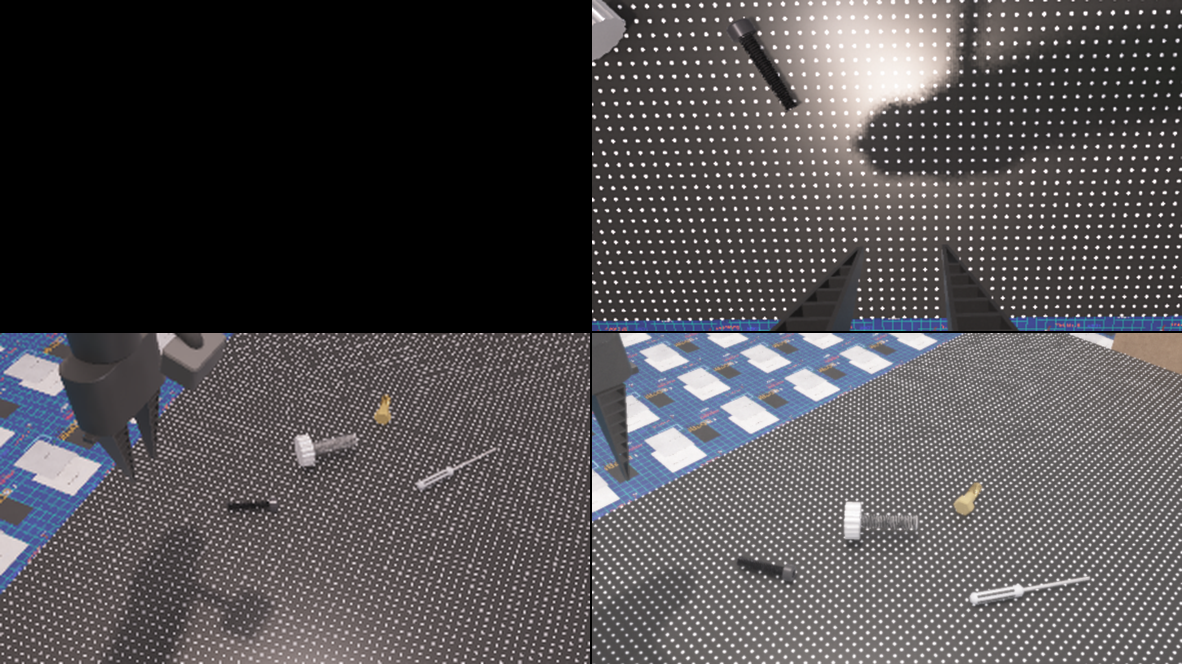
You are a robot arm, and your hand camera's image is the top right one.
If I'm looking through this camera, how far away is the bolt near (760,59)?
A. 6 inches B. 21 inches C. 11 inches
C. 11 inches
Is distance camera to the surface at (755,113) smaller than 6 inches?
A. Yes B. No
B. No
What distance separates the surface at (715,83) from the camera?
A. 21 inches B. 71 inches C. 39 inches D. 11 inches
D. 11 inches
